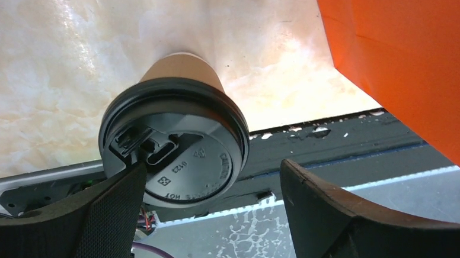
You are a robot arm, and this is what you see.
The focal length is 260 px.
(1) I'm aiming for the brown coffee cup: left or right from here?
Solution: Left, no doubt.
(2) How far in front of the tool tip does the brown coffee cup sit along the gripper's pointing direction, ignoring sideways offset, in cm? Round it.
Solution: The brown coffee cup is 6cm ahead.
